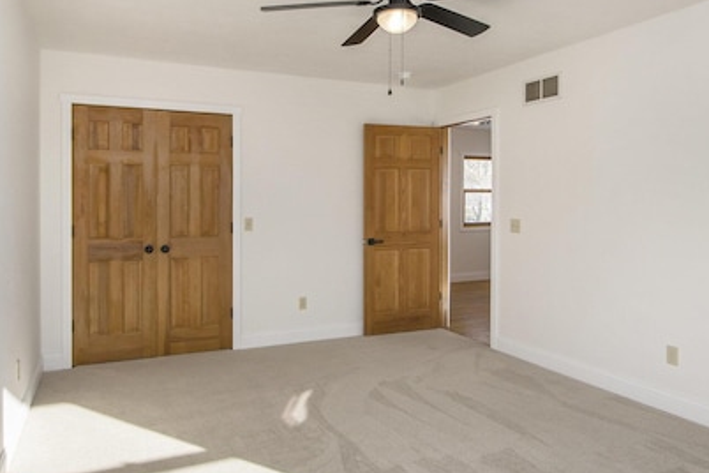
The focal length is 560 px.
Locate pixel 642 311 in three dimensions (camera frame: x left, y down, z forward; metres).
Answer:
(-1.95, 0.50, 3.77)

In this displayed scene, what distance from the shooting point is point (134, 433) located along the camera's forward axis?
328 centimetres

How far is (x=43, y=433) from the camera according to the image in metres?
3.27

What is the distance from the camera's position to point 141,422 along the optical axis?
3434mm

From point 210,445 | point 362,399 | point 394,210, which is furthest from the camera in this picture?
point 394,210

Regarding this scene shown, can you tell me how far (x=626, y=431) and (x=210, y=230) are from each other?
11.8ft

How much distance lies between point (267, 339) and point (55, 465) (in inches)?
97.8

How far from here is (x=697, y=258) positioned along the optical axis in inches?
135

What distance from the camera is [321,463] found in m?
2.91

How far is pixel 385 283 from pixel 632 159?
2646 millimetres

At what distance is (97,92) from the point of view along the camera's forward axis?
15.0 ft

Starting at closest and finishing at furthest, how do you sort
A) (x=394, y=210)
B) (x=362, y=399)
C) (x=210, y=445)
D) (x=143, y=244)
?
(x=210, y=445) → (x=362, y=399) → (x=143, y=244) → (x=394, y=210)

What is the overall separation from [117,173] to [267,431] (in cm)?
263

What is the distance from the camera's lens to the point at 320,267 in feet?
17.9

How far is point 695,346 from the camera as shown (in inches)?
136

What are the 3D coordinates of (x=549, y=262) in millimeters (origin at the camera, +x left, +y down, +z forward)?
(-1592, 205, 4547)

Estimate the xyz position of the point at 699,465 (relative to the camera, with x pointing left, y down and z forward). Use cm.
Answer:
(-176, 116, 288)

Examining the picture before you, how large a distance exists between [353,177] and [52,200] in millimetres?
2664

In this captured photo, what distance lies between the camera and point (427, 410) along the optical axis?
3.62 meters

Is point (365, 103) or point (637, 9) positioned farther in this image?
point (365, 103)

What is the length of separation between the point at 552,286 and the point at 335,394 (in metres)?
1.96

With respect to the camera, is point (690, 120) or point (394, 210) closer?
point (690, 120)

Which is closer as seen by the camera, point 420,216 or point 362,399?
point 362,399
